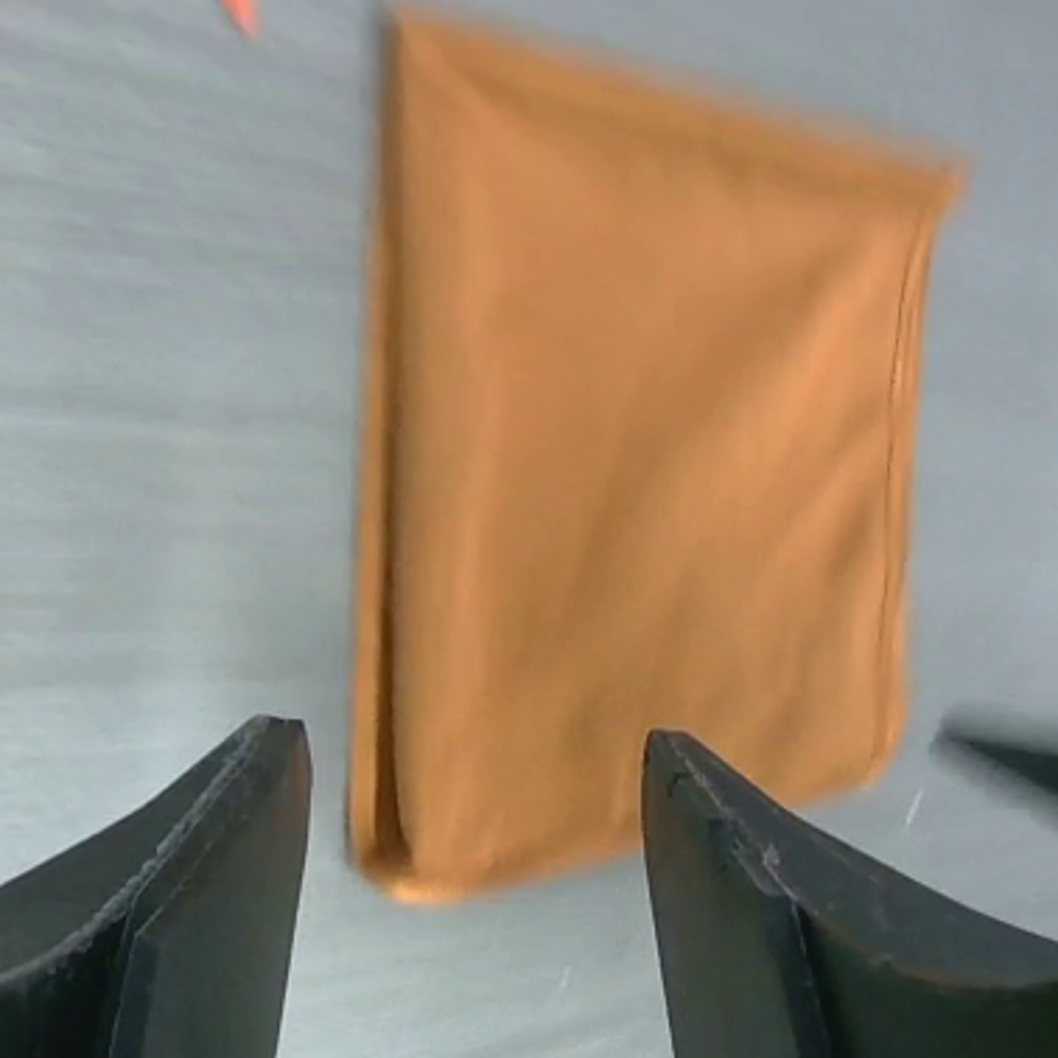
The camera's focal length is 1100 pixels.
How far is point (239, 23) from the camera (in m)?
0.268
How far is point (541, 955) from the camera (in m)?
0.359
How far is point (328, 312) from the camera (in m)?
0.290
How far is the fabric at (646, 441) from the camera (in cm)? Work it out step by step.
True size ≈ 25.0 cm
Edge pixels: (614, 854), (674, 89)
Size in the image = √((674 - 614)² + (854 - 89)²) = 767 px
Distance = focal length × true size / size in the image = 1100 × 25.0 / 767 = 35.9 cm
